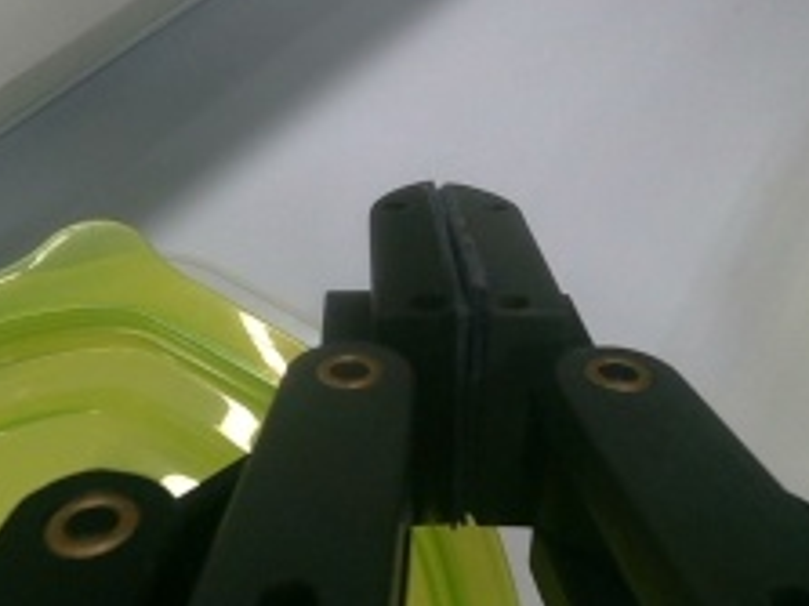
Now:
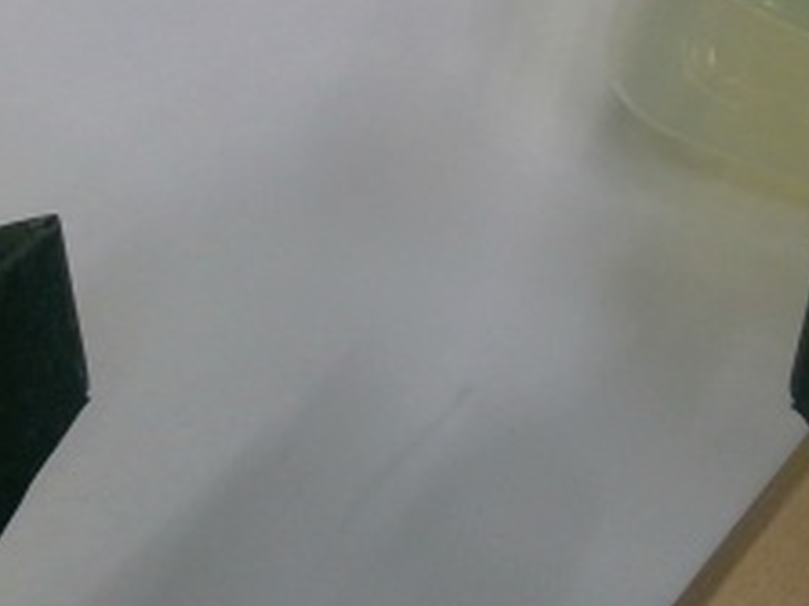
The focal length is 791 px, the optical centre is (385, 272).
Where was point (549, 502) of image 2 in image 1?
out of view
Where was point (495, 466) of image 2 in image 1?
out of view
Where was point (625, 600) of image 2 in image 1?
out of view
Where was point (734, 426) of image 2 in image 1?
out of view
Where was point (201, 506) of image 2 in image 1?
out of view
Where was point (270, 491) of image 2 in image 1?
out of view
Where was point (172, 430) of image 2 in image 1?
out of view
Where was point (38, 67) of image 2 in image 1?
out of view
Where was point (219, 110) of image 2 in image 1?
out of view
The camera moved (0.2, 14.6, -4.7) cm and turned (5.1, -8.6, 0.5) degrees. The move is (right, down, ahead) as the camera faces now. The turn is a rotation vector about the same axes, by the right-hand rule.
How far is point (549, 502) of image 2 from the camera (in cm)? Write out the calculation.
Match in image 1: out of view, so can't triangulate
Estimated depth ≈ 12.5 cm
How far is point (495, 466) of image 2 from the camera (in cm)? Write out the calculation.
Match in image 1: out of view, so can't triangulate
Estimated depth ≈ 12.9 cm
